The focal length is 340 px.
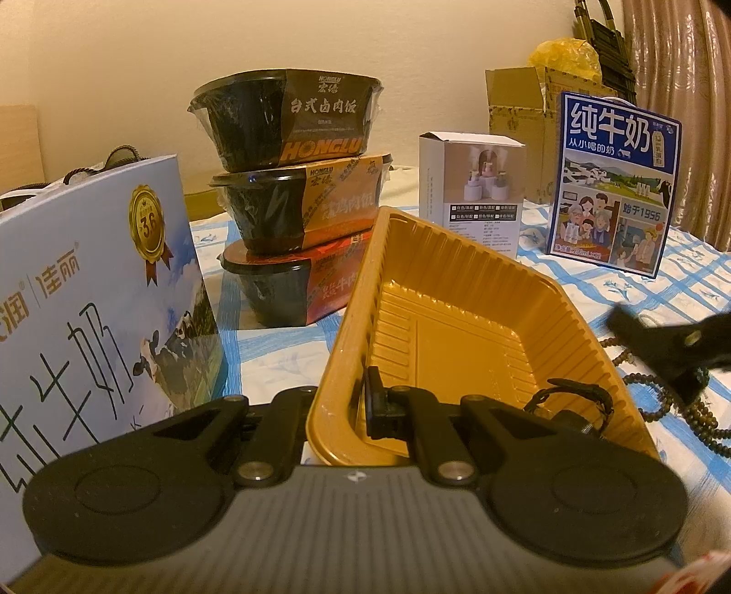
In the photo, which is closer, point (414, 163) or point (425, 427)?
point (425, 427)

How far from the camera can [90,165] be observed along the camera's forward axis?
0.888 m

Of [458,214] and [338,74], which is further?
[458,214]

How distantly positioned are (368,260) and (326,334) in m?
0.160

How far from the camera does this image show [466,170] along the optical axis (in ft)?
1.410

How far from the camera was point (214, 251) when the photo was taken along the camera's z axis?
21.90 inches

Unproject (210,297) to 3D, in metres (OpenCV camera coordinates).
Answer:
(-0.191, 0.010, 0.423)

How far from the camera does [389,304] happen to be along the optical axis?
29.9 centimetres

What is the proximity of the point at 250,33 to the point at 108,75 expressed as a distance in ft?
1.723

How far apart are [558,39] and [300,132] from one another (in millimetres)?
1484

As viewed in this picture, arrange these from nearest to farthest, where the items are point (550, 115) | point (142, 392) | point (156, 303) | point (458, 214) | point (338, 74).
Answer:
1. point (142, 392)
2. point (156, 303)
3. point (338, 74)
4. point (458, 214)
5. point (550, 115)

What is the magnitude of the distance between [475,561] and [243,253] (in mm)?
348

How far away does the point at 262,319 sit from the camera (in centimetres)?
35.9

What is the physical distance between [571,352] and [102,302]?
330mm

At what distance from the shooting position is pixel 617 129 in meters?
0.370

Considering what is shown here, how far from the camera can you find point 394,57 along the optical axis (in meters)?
1.031

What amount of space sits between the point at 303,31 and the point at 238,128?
98.8cm

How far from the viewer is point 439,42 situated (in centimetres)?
102.8

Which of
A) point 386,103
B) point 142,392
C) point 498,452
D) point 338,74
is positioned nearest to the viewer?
point 498,452

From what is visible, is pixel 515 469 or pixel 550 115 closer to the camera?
pixel 515 469

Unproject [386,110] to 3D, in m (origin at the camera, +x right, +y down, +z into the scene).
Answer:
(0.116, -0.658, 1.128)

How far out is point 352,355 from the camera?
131 millimetres

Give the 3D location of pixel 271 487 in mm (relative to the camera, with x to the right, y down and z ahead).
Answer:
(-16, 37, 55)
